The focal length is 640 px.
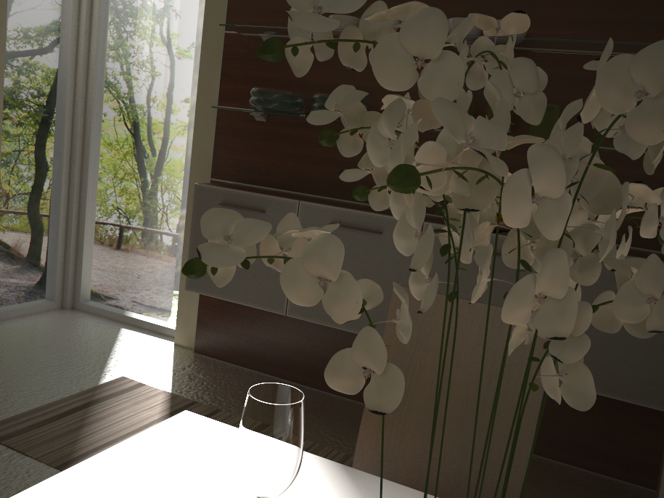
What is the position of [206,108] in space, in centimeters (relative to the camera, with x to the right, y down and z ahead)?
(-72, -80, 369)

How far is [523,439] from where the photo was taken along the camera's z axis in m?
1.28

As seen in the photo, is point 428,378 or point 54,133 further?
point 54,133

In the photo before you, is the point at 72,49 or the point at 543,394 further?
the point at 72,49

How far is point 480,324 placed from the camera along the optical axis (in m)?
1.35

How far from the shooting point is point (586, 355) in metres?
2.58

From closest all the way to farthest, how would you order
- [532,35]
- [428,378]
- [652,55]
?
[652,55]
[428,378]
[532,35]

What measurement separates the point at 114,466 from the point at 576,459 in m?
2.56

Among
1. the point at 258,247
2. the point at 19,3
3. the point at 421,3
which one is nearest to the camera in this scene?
the point at 421,3

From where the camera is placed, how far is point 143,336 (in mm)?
4013

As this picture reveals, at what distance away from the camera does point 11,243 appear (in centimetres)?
395

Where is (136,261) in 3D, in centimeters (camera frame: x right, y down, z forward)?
(-126, 8, 416)

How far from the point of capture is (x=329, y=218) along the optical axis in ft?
9.85

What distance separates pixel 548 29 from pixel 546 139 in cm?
53

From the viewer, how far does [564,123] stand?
357mm

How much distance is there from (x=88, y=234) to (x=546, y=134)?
3.03 metres

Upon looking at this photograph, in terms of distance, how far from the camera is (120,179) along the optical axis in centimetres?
415

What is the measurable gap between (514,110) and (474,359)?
1.01 m

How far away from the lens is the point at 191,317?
3865 mm

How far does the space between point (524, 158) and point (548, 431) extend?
127cm

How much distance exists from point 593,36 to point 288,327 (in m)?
2.06

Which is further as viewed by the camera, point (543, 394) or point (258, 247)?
point (258, 247)

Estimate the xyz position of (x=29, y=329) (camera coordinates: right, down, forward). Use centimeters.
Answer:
(-183, 49, 387)
